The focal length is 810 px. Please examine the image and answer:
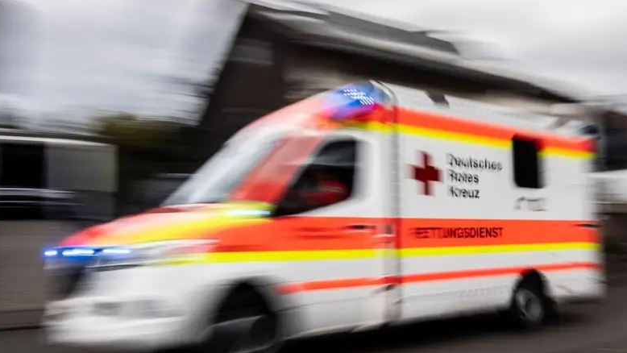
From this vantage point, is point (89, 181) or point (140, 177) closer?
point (140, 177)

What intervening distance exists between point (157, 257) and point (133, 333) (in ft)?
1.94

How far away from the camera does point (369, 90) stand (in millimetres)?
7612

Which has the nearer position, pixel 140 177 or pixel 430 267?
pixel 430 267

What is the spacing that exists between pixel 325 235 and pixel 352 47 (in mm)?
13107

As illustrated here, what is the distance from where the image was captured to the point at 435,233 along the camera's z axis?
810cm

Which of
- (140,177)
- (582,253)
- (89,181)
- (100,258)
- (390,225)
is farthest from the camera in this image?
(89,181)

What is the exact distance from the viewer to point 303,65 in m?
19.0

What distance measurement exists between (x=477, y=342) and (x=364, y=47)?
1248 cm

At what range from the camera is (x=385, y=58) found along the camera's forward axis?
20327 mm

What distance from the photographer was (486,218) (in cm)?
869

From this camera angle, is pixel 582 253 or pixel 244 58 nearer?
pixel 582 253

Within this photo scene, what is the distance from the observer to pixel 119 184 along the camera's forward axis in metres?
22.6

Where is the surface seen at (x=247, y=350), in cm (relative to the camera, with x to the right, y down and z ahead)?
(-53, 140, 660)

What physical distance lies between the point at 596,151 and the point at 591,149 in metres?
0.32

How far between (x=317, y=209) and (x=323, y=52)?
12724mm

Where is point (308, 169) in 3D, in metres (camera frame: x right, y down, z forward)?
(-0.04, -0.06, 7.05)

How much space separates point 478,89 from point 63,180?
40.9 feet

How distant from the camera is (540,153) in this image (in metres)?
9.50

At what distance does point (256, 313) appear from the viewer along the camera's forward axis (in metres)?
6.69

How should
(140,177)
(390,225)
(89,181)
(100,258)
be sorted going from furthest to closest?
(89,181)
(140,177)
(390,225)
(100,258)

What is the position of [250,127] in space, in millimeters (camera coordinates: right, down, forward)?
(-630, -493, 8260)

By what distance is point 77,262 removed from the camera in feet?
21.8
